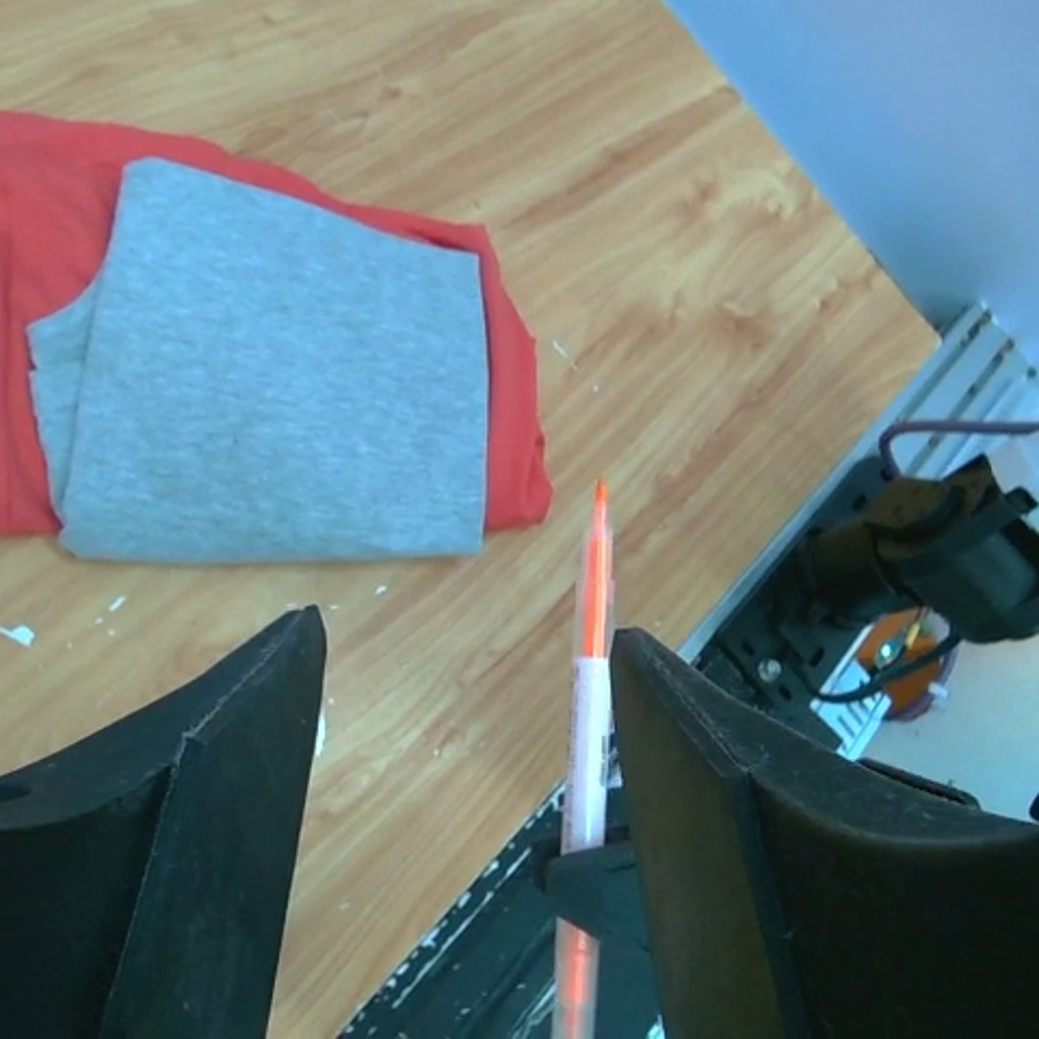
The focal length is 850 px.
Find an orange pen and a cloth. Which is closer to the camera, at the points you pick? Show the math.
Orange pen: at (592, 713), depth ≈ 20.4 cm
Cloth: at (260, 390), depth ≈ 39.6 cm
Comparison: 20.4 < 39.6
Closer to the camera: orange pen
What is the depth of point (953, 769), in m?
0.537
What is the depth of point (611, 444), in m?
0.511
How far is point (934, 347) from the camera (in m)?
0.647
